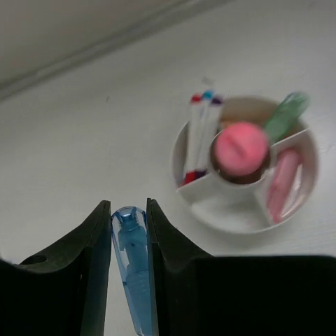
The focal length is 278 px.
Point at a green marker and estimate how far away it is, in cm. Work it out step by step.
Position in the image: (285, 115)
Edge pixels: (276, 109), (294, 124)
Span in the image = sqrt((294 - 276)**2 + (124 - 109)**2) = 23 px
Real span ~ 2.2 cm
Distance from the camera = focal length * real span / span in the image = 278 * 2.2 / 23 = 26.6 cm
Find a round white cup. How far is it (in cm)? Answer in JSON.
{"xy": [233, 215], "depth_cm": 36.3}
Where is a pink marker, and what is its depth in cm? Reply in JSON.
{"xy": [283, 183], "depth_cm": 26.7}
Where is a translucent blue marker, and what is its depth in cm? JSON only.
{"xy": [133, 269], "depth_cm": 15.2}
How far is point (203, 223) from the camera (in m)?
0.38
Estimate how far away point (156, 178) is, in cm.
40.5
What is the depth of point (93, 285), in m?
0.07
